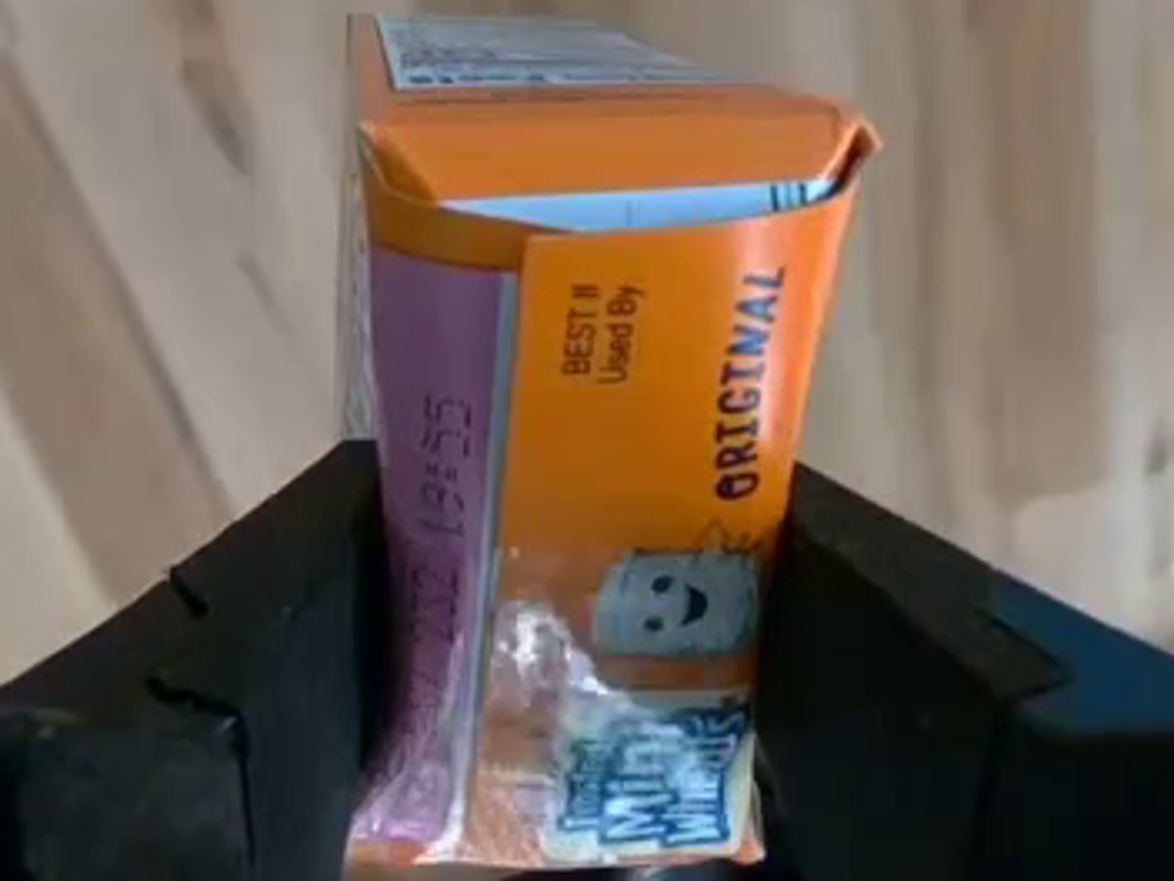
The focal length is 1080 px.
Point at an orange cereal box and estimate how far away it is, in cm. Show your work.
Pixel: (588, 392)
Opposite edges: (378, 443), (798, 443)
Span in the image = 798 - 378 = 420 px
True span ≈ 3.3 cm
Distance = focal length · true span / span in the image = 1080 · 3.3 / 420 = 8.5 cm
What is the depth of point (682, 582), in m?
0.09
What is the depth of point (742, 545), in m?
0.09
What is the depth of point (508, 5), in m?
0.26
